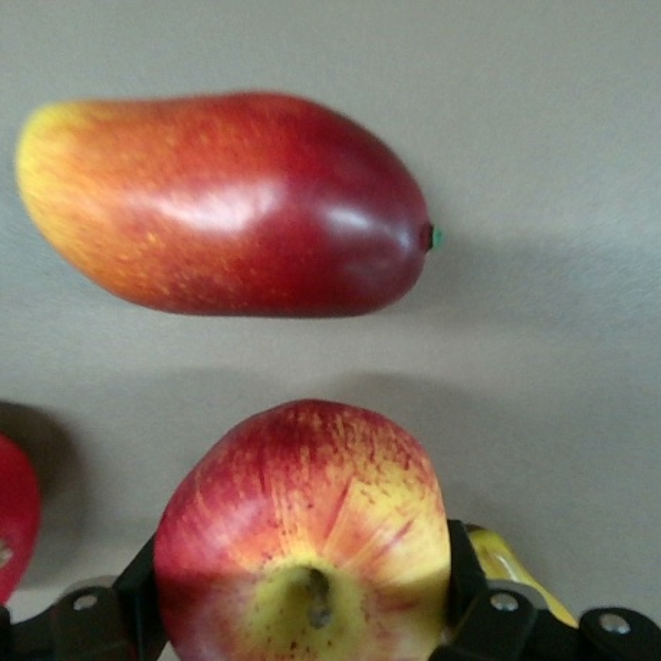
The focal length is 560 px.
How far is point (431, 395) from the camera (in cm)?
20.9
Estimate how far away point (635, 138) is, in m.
0.195
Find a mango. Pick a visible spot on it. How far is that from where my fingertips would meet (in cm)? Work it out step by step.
Where the fingertips would meet: at (313, 561), depth ≈ 16.4 cm
Mango: at (222, 206), depth ≈ 14.0 cm
Forward = object depth − fingertip depth = 14.0 − 16.4 = -2.4 cm
Right of the fingertips ≈ -2.1 cm
Down from the fingertips ≈ -9.9 cm
Distance = √(forward² + right² + down²) = √((-2.4)² + (-2.1)² + (-9.9)²) = 10.4 cm
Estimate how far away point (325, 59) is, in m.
0.188
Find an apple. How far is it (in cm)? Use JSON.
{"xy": [303, 539], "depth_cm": 11.3}
